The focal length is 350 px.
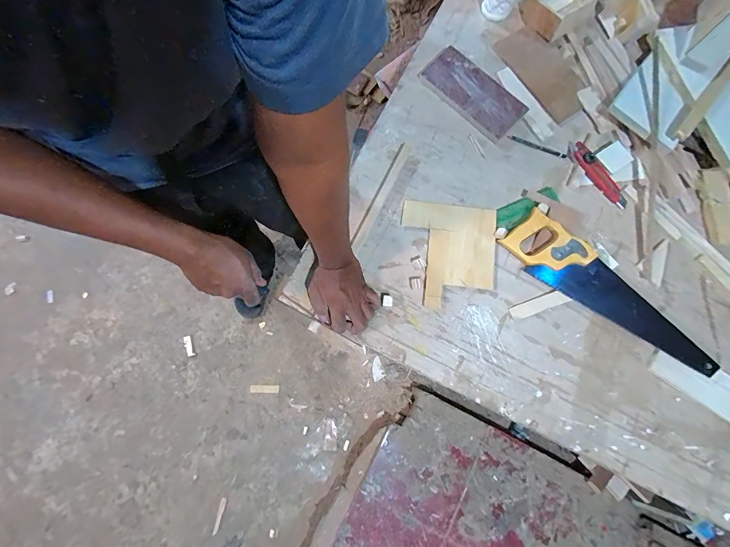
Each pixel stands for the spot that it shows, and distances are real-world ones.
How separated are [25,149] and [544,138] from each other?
806 millimetres

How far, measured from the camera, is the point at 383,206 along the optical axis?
666mm

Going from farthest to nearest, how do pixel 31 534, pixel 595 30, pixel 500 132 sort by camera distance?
pixel 31 534 > pixel 595 30 > pixel 500 132

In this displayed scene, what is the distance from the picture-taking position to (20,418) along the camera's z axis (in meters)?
1.19

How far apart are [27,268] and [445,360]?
159.0cm

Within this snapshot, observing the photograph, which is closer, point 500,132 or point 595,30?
point 500,132

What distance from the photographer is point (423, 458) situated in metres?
1.12

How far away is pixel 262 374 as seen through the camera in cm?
125.8

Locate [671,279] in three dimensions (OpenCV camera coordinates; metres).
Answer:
(0.571, 0.011, 0.646)

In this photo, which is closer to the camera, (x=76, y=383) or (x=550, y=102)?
(x=550, y=102)

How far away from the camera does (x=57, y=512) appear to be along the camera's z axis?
3.685ft

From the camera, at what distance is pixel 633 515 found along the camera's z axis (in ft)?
3.74

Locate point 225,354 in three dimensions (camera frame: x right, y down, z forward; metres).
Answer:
(-0.510, 0.296, 1.265)

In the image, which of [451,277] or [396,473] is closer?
[451,277]

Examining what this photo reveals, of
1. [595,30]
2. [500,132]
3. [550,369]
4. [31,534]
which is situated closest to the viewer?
[550,369]

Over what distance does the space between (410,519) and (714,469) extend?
0.80 m

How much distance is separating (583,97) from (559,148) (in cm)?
13.8

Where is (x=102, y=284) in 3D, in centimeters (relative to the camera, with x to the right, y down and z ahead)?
(-98.5, 4.0, 130.2)

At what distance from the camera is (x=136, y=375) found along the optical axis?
122.1cm

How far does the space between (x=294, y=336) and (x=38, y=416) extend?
904 millimetres

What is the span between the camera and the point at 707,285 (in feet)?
2.12

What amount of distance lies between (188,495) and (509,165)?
137.7 centimetres

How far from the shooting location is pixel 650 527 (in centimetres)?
114.7
